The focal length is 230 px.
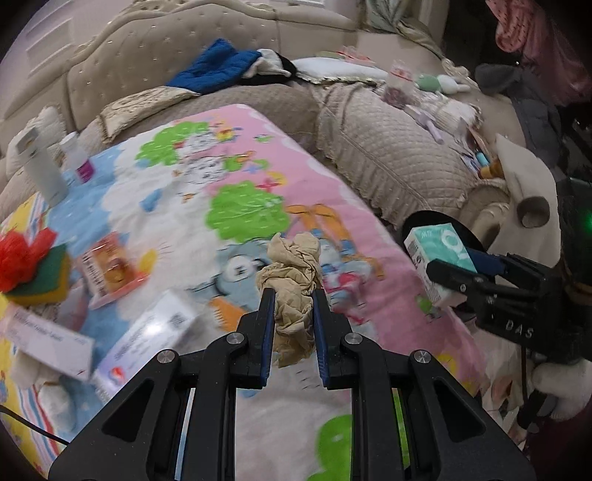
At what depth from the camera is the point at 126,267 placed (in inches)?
7.36

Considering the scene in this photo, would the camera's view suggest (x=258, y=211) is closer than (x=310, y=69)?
Yes

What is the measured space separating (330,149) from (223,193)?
1.007m

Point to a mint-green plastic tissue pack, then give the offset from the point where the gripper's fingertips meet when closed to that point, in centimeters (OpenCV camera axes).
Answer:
(437, 255), offset (11.9, -2.3, 3.0)

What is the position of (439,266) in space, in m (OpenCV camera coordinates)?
(0.110, 0.018, 0.145)

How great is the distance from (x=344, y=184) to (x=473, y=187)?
56.1cm

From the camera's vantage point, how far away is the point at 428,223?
0.357 meters

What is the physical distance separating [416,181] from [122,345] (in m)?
0.878

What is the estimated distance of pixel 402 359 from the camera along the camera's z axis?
0.069m

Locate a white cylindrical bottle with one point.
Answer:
(41, 167)

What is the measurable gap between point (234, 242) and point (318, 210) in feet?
0.340

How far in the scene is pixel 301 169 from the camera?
31.5 cm

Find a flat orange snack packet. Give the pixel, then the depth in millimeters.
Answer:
(107, 266), 176 millimeters

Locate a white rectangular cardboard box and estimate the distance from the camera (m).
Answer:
(148, 337), 0.147 m

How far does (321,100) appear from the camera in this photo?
3.460 feet

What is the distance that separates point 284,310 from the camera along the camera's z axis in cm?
12.2

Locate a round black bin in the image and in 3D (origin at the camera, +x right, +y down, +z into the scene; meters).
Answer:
(425, 218), at (0.234, -0.042, 0.352)

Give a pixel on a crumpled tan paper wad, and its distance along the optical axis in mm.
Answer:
(291, 281), 137 mm

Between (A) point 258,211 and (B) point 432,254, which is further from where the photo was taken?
(A) point 258,211

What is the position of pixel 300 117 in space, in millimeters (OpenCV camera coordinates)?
(38, -628, 1031)

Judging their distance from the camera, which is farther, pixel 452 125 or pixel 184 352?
pixel 452 125

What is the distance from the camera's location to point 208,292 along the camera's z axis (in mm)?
198

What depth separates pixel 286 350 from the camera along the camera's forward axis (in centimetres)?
11.8
